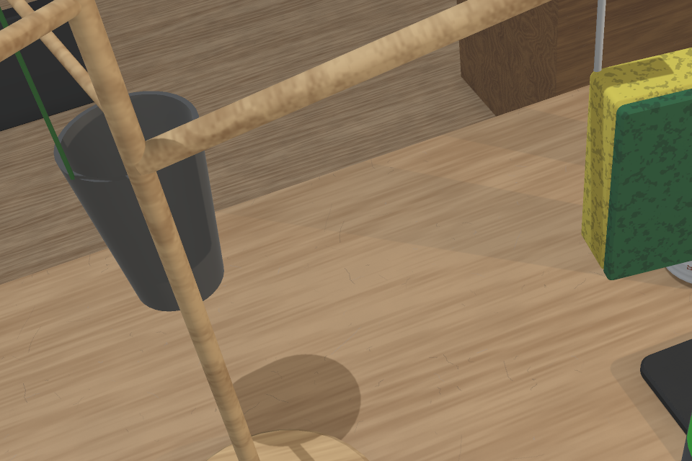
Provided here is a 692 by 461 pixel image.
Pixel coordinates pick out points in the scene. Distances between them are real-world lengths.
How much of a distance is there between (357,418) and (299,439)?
4.4 cm

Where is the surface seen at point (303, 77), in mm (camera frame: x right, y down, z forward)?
(-15, -56, 333)

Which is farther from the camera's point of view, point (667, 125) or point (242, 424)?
point (242, 424)

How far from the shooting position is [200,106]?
219.4 cm

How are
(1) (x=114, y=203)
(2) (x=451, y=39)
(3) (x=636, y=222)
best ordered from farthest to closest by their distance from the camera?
(1) (x=114, y=203) → (3) (x=636, y=222) → (2) (x=451, y=39)

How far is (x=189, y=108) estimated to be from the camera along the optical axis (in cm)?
47.6

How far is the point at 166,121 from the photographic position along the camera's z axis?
49.9 centimetres

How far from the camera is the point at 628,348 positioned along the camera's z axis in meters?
0.609

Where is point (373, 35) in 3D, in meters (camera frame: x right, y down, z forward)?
(0.070, -0.493, 2.319)

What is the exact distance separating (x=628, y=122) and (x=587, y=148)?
44mm

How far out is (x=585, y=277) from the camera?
659mm

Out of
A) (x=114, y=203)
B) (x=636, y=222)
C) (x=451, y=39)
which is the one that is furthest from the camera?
(x=114, y=203)

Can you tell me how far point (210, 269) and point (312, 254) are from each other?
20.6 centimetres

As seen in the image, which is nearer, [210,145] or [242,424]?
[210,145]

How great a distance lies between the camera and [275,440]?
577 mm

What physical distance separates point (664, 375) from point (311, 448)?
0.227 metres

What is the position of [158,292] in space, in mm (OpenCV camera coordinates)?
(-104, 34, 507)

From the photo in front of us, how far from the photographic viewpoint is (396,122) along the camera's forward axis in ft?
6.704

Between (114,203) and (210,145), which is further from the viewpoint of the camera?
(114,203)

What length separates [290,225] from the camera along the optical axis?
0.743 meters

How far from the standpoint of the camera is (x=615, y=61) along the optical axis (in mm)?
1681

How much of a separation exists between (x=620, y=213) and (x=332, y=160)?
1.617m

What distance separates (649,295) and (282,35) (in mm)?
1863
